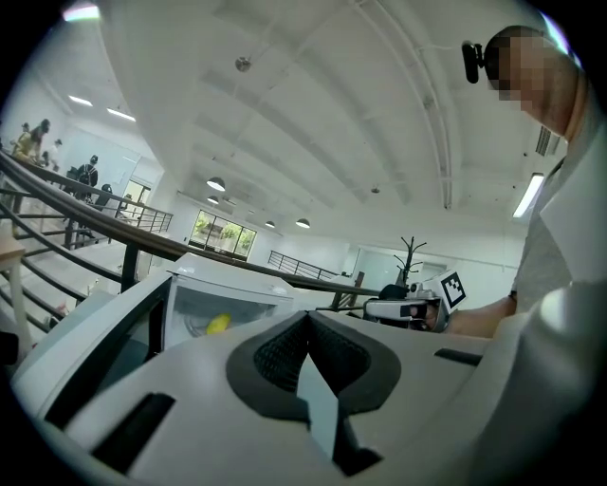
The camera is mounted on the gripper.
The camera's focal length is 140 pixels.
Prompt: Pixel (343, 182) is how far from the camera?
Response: In camera coordinates, pixel (343, 182) has a depth of 398.4 cm.

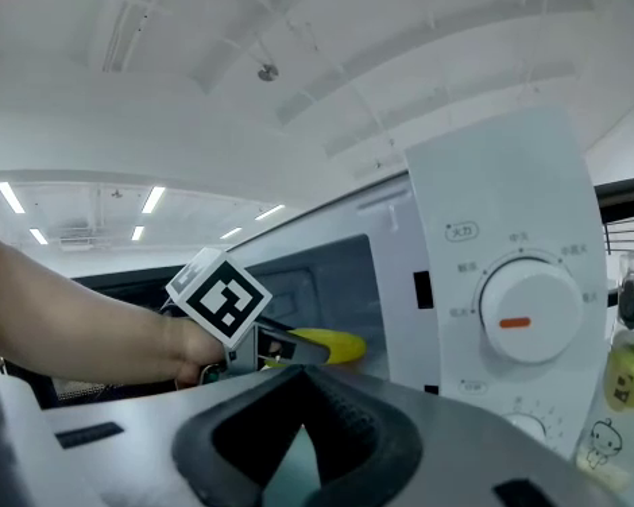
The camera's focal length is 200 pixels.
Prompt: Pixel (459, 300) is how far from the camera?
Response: In camera coordinates, pixel (459, 300) has a depth of 8.0 cm.

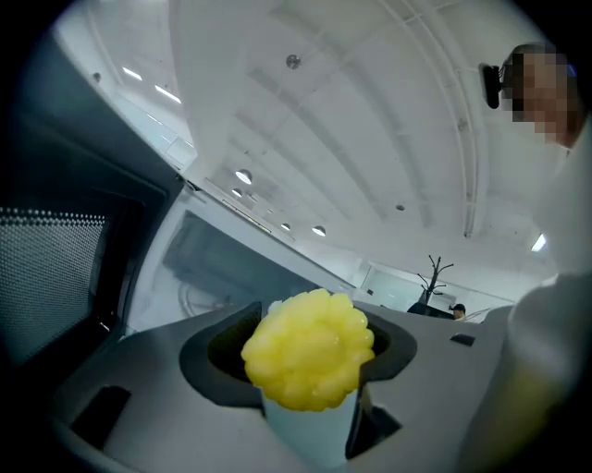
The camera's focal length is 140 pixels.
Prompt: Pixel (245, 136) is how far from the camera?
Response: In camera coordinates, pixel (245, 136) has a depth of 374.5 cm.

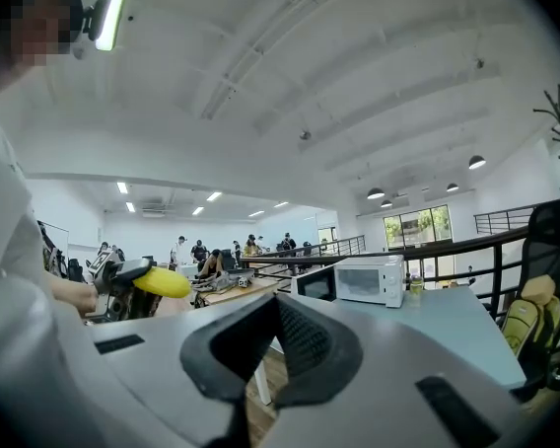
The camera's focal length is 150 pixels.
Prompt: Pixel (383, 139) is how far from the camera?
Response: In camera coordinates, pixel (383, 139) has a depth of 347.8 cm.

